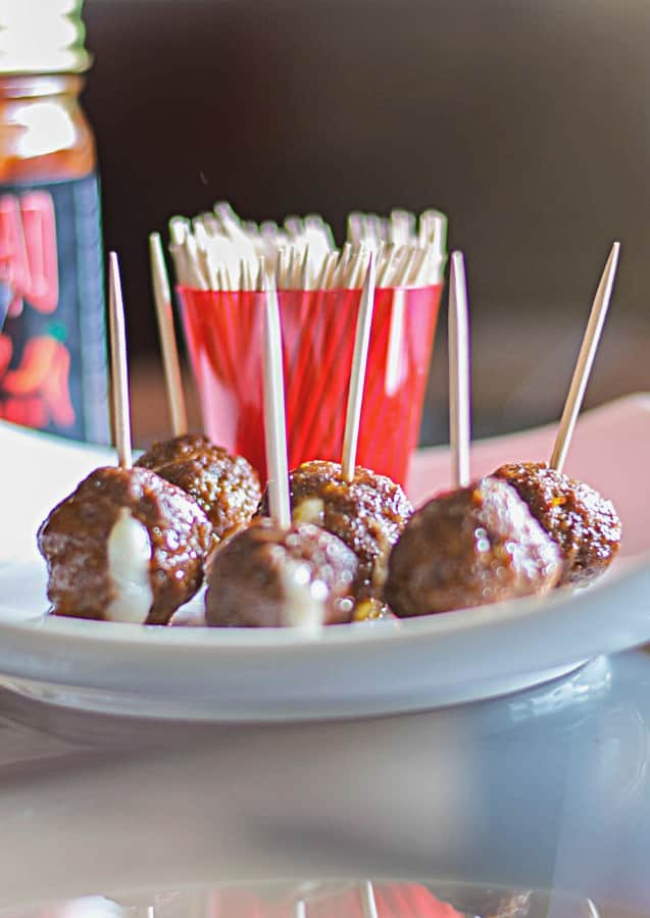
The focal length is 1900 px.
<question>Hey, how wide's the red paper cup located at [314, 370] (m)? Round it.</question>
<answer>0.05</answer>
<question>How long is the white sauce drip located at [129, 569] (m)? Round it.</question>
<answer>0.02</answer>
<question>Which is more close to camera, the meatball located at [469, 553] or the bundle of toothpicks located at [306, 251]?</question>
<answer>meatball</answer>
